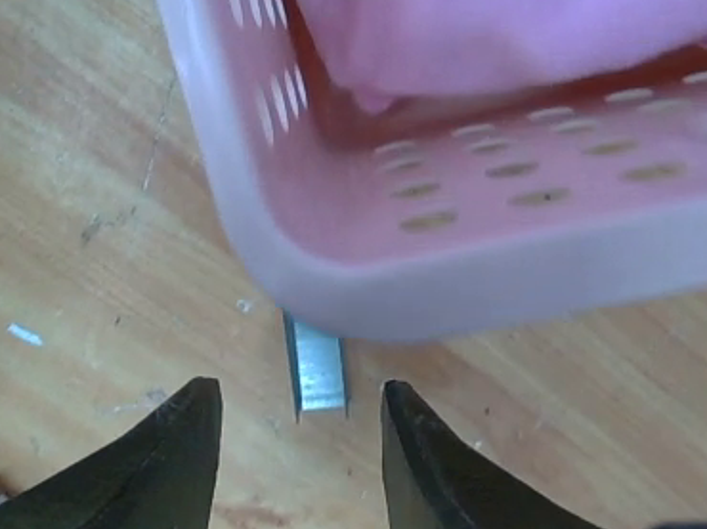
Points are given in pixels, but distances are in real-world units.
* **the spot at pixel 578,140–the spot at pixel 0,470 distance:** 6.4 inches
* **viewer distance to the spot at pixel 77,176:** 6.6 inches
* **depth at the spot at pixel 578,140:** 4.8 inches
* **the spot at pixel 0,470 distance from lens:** 7.4 inches
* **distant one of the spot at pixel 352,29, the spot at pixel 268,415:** The spot at pixel 268,415
